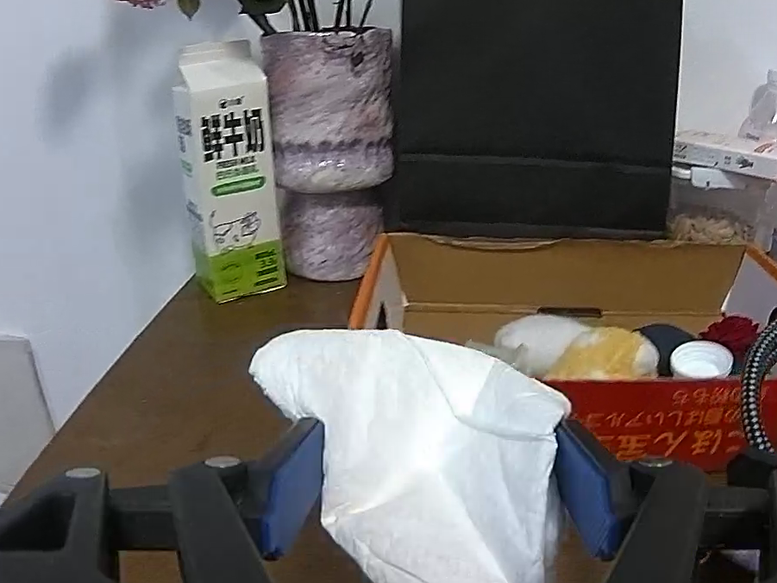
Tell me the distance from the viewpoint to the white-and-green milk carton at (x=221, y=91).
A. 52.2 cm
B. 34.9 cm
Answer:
A
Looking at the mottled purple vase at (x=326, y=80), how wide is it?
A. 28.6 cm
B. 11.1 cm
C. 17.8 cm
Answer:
B
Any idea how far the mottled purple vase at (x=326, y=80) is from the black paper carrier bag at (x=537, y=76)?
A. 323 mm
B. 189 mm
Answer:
B
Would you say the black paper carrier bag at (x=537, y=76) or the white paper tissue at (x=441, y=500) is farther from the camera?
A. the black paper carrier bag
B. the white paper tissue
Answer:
A
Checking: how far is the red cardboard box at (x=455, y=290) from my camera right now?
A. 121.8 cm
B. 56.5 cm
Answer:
B
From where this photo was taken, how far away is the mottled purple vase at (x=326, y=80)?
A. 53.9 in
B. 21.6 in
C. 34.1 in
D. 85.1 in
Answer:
B
